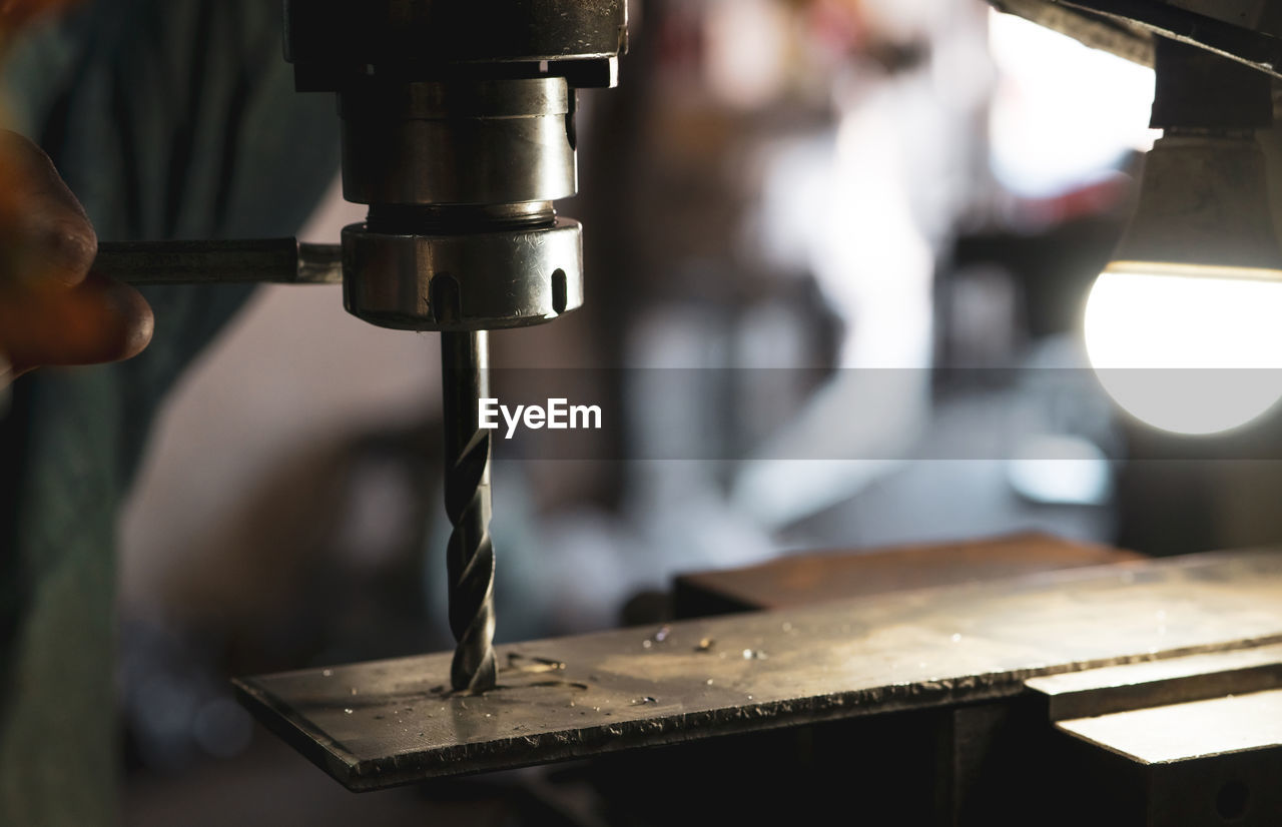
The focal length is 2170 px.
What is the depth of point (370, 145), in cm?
47.8
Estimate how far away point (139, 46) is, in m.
0.678
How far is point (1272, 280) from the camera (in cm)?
52.4
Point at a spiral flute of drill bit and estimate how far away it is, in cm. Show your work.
Position in the image: (470, 511)
Edges: (462, 333), (475, 693)
Span in the image = √((475 - 462)² + (693 - 333)²) = 360 px
True span ≈ 8.6 cm
Distance = focal length · true span / span in the image = 2170 · 8.6 / 360 = 51.8 cm
